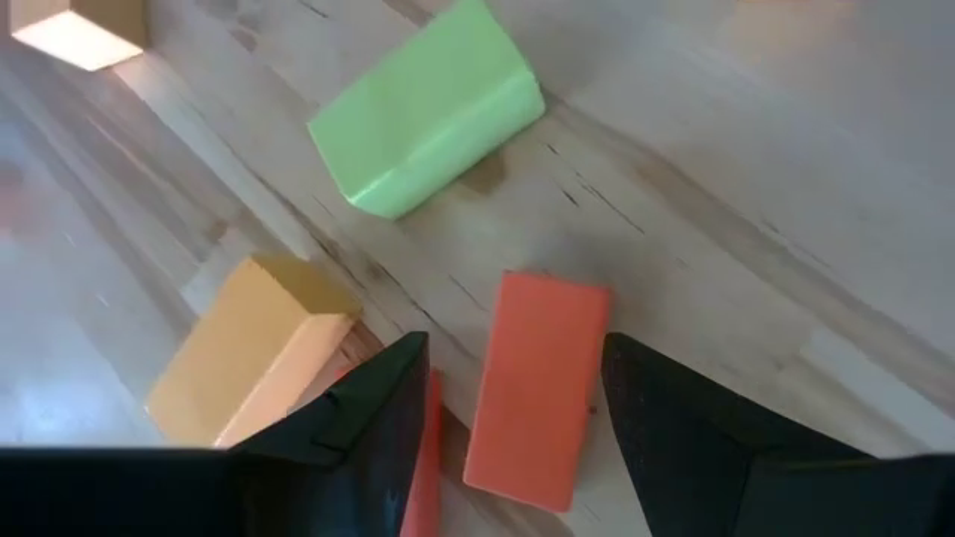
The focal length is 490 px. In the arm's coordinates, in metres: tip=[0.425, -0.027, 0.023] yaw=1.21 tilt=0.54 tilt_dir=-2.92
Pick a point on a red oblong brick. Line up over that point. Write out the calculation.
Red oblong brick: pixel (539, 381)
Spot straight below the gripper: (540, 352)
Error right in the image ~ 0.000 m
Error up in the image ~ -0.008 m
Image right, in the arm's axes = (cos(yaw), sin(yaw)) = (cos(1.21), sin(1.21)) = (0.353, 0.936)
Image up, in the arm's axes = (-sin(yaw), cos(yaw)) = (-0.936, 0.353)
Move = error right * image right + error up * image up = 0.000 * (0.353, 0.936) + (-0.008) * (-0.936, 0.353) = (0.007, -0.003) m
New position = tip + move = (0.425, -0.027) + (0.007, -0.003) = (0.432, -0.030) m
Length of the move = sqrt(0.007**2 + (-0.003)**2) = 0.008 m
Lined up already (within 0.02 m)? 0.008 < 0.02, so yes
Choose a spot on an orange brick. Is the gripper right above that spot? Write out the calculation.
Orange brick: pixel (254, 351)
Spot straight below the gripper: (540, 352)
Error right in the image ~ -0.080 m
Error up in the image ~ 0.000 m
Image right, in the arm's axes = (cos(yaw), sin(yaw)) = (cos(1.21), sin(1.21)) = (0.353, 0.936)
Image up, in the arm's axes = (-sin(yaw), cos(yaw)) = (-0.936, 0.353)
Move = error right * image right + error up * image up = -0.080 * (0.353, 0.936) + 0.000 * (-0.936, 0.353) = (-0.028, -0.075) m
New position = tip + move = (0.425, -0.027) + (-0.028, -0.075) = (0.397, -0.102) m
Length of the move = sqrt((-0.028)**2 + (-0.075)**2) = 0.080 m
Lined up (within 0.02 m)? 0.080 >= 0.02, so no
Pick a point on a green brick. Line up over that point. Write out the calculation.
Green brick: pixel (427, 112)
Spot straight below the gripper: (540, 352)
Error right in the image ~ -0.026 m
Error up in the image ~ 0.063 m
Image right, in the arm's axes = (cos(yaw), sin(yaw)) = (cos(1.21), sin(1.21)) = (0.353, 0.936)
Image up, in the arm's axes = (-sin(yaw), cos(yaw)) = (-0.936, 0.353)
Move = error right * image right + error up * image up = -0.026 * (0.353, 0.936) + 0.063 * (-0.936, 0.353) = (-0.068, -0.002) m
New position = tip + move = (0.425, -0.027) + (-0.068, -0.002) = (0.357, -0.029) m
Length of the move = sqrt((-0.068)**2 + (-0.002)**2) = 0.068 m
Lined up already (within 0.02 m)? 0.068 >= 0.02, so no
